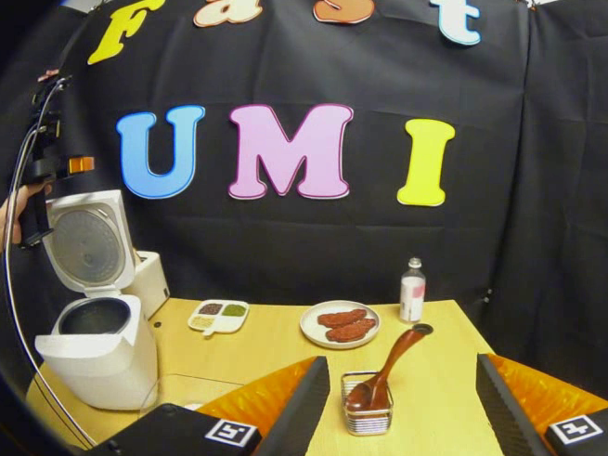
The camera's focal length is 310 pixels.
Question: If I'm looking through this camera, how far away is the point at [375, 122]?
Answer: 31.6in.

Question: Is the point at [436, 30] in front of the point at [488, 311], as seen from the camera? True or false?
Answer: True.

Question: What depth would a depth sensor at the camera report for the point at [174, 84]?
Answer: 31.4in.

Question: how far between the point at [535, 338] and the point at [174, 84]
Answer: 59.6in.

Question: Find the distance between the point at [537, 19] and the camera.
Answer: 23.1in.

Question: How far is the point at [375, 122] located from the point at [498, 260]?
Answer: 27.7in.

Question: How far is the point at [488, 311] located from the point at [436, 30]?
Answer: 46.8in.

